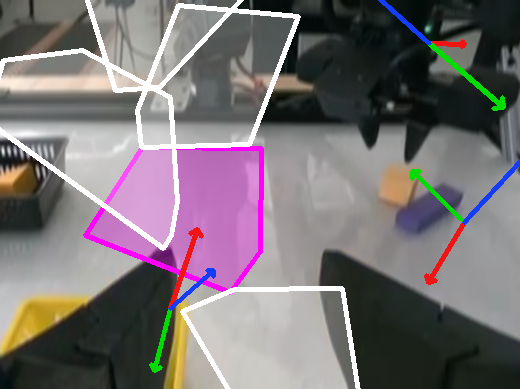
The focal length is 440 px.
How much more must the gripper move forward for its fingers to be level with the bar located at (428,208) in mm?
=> around 328 millimetres
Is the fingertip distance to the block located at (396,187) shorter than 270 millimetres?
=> no
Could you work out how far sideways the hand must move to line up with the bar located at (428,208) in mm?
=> 217 millimetres to the right
